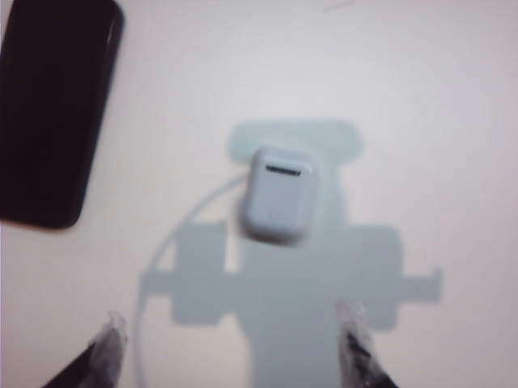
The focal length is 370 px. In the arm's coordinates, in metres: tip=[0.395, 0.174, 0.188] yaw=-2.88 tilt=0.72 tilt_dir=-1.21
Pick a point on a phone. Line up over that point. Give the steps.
Phone: at (56, 106)
Where the gripper would land: (272, 286)
Error right in the image ≈ -0.149 m
Error up in the image ≈ 0.120 m
Image right, in the arm's axes = (cos(yaw), sin(yaw)) = (cos(-2.88), sin(-2.88)) = (-0.966, -0.259)
Image up, in the arm's axes = (-sin(yaw), cos(yaw)) = (0.259, -0.966)
Move = error right × image right + error up × image up = -0.149 × (-0.966, -0.259) + 0.120 × (0.259, -0.966) = (0.175, -0.077) m
New position = tip + move = (0.395, 0.174) + (0.175, -0.077) = (0.570, 0.097) m
Length of the move = √(0.175² + (-0.077)²) = 0.191 m
Lined up before moving (within 0.02 m)? 0.191 ≥ 0.02, so no
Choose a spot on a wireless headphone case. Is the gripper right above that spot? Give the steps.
Wireless headphone case: at (279, 195)
Where the gripper would land: (272, 286)
Error right in the image ≈ 0.006 m
Error up in the image ≈ 0.057 m
Image right, in the arm's axes = (cos(yaw), sin(yaw)) = (cos(-2.88), sin(-2.88)) = (-0.966, -0.259)
Image up, in the arm's axes = (-sin(yaw), cos(yaw)) = (0.259, -0.966)
Move = error right × image right + error up × image up = 0.006 × (-0.966, -0.259) + 0.057 × (0.259, -0.966) = (0.009, -0.057) m
New position = tip + move = (0.395, 0.174) + (0.009, -0.057) = (0.404, 0.117) m
Length of the move = √(0.009² + (-0.057)²) = 0.058 m
Lined up (within 0.02 m)? 0.058 ≥ 0.02, so no
